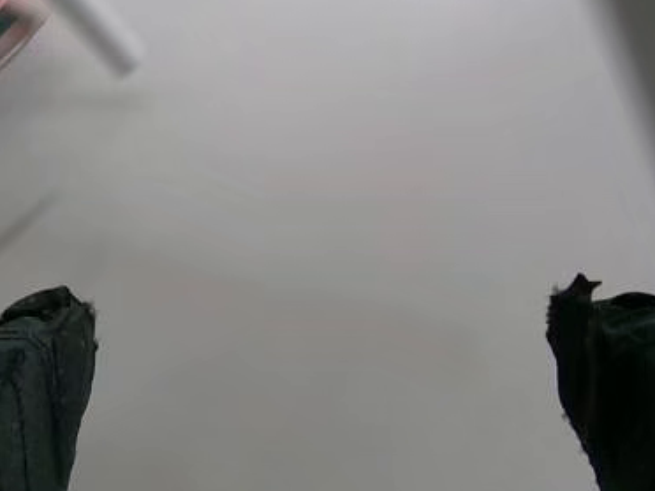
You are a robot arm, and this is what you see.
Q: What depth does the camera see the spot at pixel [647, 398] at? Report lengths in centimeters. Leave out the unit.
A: 8.4
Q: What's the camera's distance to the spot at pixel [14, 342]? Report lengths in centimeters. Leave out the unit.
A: 8.3
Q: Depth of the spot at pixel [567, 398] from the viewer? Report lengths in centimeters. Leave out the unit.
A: 10.2
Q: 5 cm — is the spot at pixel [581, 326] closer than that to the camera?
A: No.
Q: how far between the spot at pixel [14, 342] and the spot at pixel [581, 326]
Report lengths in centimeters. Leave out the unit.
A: 7.2
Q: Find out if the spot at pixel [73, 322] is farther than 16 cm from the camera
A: No.
